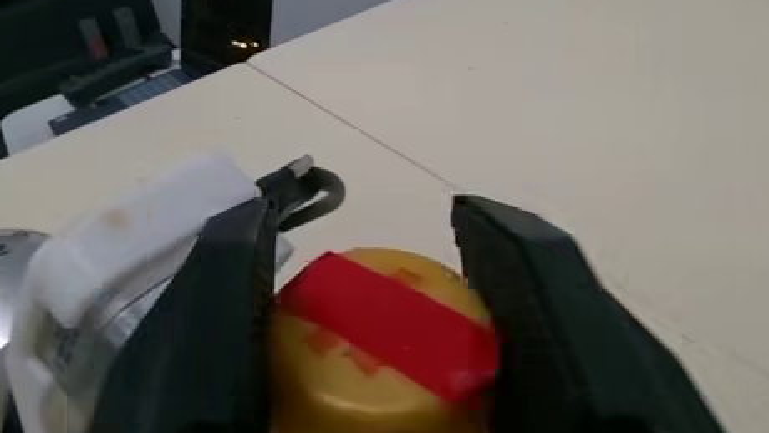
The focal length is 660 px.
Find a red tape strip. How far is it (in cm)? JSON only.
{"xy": [447, 351], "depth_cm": 7.3}
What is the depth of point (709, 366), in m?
0.24
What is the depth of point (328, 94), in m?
0.55
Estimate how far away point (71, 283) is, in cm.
10.3
